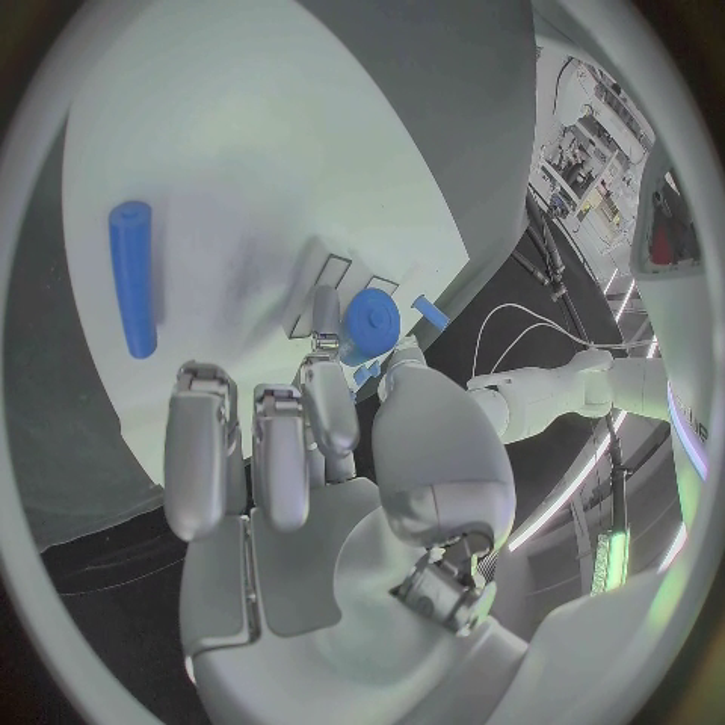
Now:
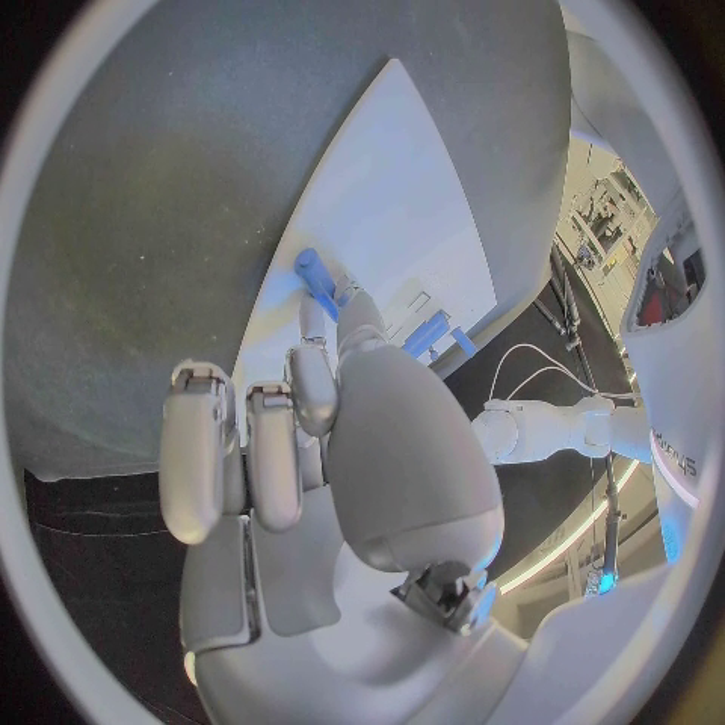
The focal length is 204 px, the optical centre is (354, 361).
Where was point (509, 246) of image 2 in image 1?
[474, 178]
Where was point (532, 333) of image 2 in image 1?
[512, 288]
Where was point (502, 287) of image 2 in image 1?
[472, 239]
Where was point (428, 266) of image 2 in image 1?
[336, 213]
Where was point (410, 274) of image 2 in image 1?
[305, 232]
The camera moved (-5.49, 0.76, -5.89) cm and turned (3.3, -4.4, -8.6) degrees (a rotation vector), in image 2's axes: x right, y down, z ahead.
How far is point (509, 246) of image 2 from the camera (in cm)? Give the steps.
Match in image 1: (474, 178)
Lens distortion: too large to triangulate
Depth ≈ 19.1 cm
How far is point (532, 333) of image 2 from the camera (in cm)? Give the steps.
Match in image 1: (512, 288)
Lens distortion: too large to triangulate
Depth ≈ 57.0 cm
